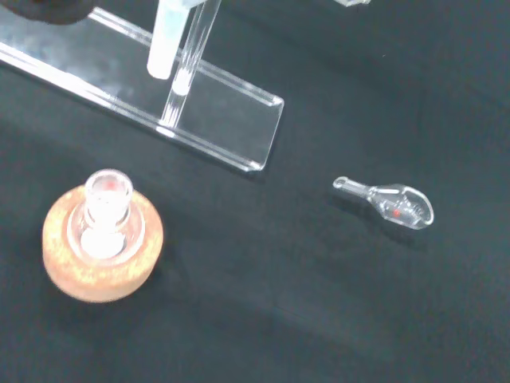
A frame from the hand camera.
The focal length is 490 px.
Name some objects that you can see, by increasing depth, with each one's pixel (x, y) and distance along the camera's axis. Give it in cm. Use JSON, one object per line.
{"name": "round glass flask", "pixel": [107, 228], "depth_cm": 31.2}
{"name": "small pear-shaped glass flask", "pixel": [102, 239], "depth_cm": 31.9}
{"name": "clear acrylic rack", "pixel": [101, 59], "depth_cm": 44.7}
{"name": "small pear-shaped glass flask", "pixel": [401, 204], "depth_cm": 48.0}

